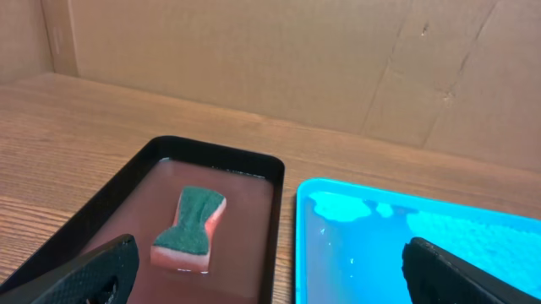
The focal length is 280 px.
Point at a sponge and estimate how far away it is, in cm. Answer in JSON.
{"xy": [181, 246], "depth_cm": 25.2}
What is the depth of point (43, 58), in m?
0.62
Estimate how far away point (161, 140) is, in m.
0.39
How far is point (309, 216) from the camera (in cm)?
35.7
